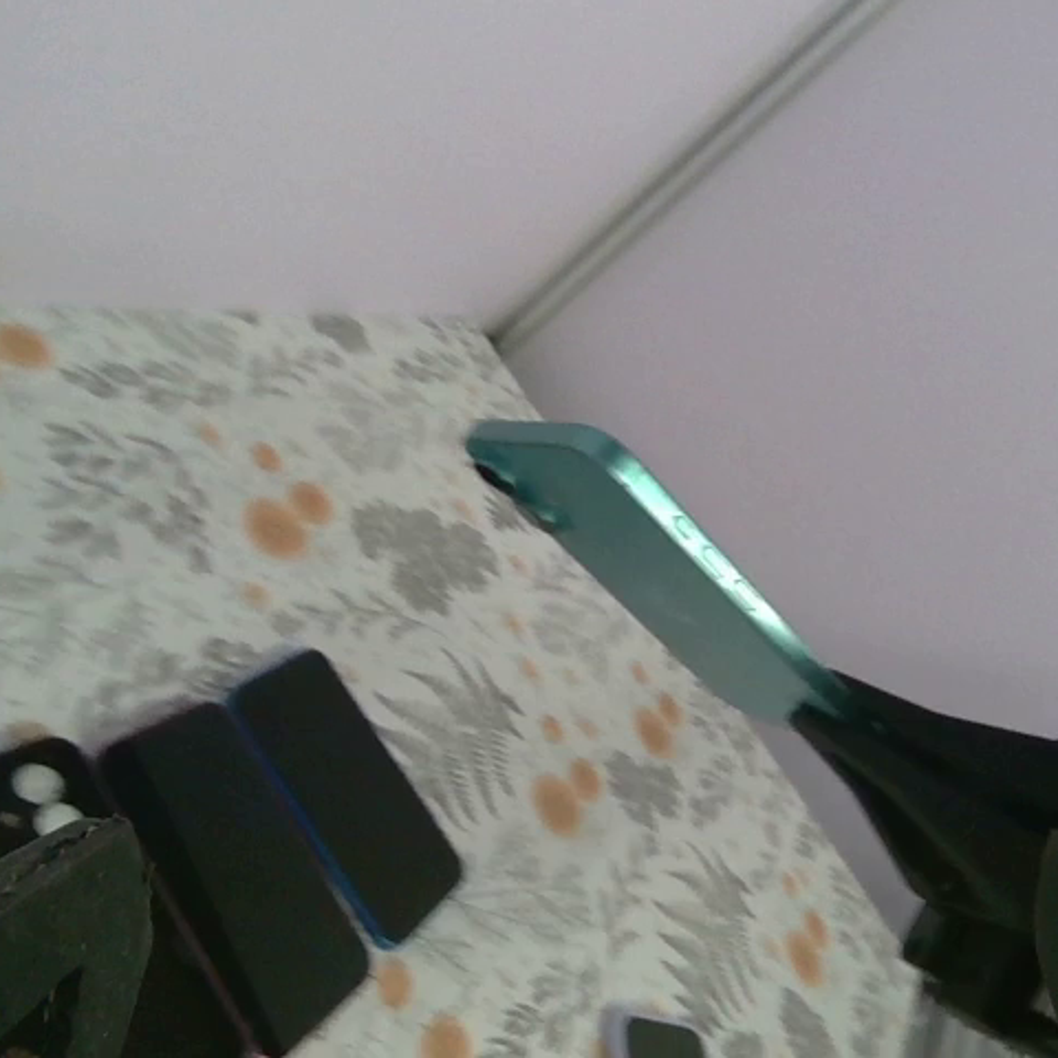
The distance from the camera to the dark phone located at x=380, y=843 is 46.7 cm.
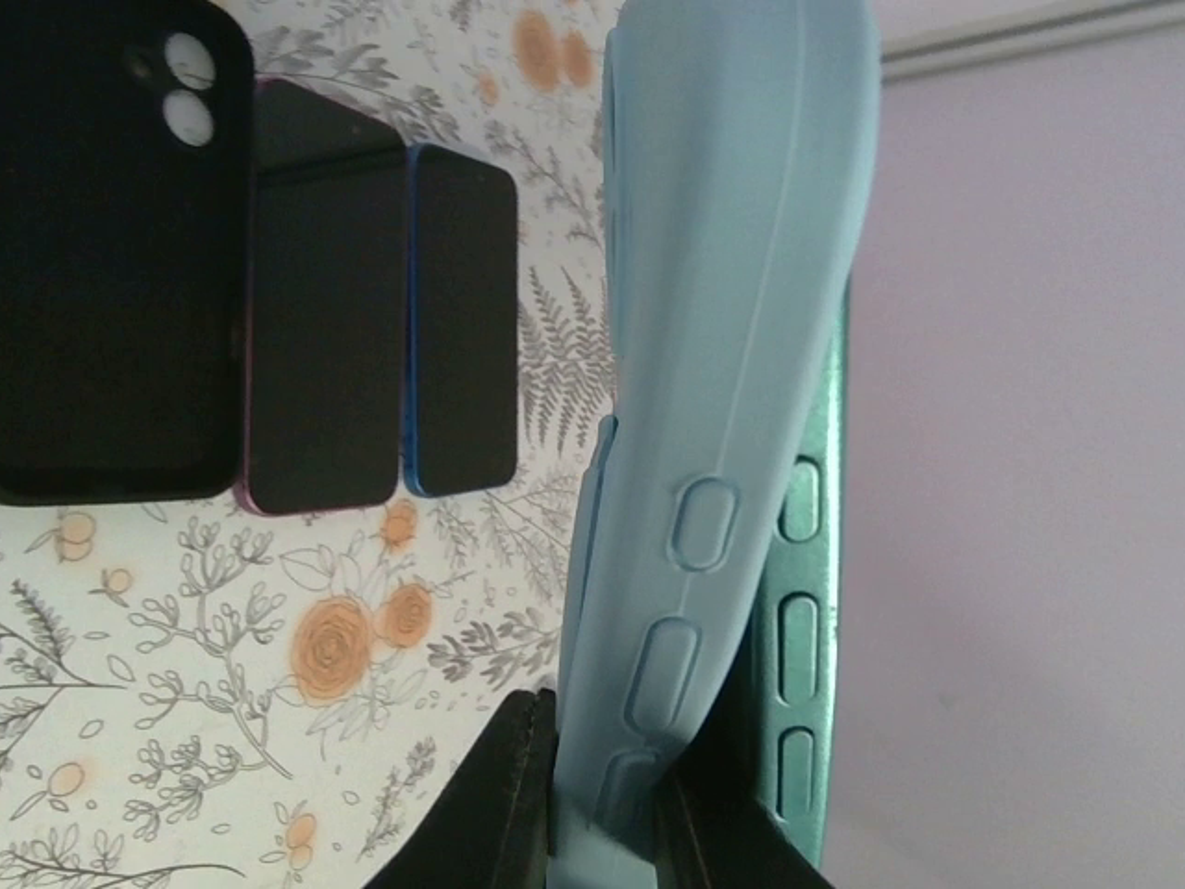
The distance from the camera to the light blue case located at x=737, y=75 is 4.6 cm.
